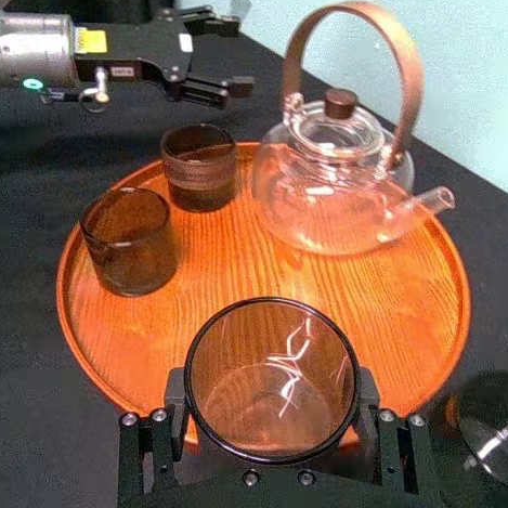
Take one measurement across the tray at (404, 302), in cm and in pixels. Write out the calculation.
Physical size ≈ 32.9 cm
Edges: (56, 278), (466, 277)
Size in pixels = √((466 − 56)² + (278 − 277)²) = 410 px
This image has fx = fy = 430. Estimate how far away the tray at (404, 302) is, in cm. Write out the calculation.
Depth = focal length × physical size ÷ size in pixels = 430 × 32.9 ÷ 410 = 34.5 cm
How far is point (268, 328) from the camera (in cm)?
19.3
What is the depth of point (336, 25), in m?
0.590
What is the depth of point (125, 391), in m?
0.281
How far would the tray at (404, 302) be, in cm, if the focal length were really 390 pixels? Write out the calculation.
Depth = focal length × physical size ÷ size in pixels = 390 × 32.9 ÷ 410 = 31.3 cm
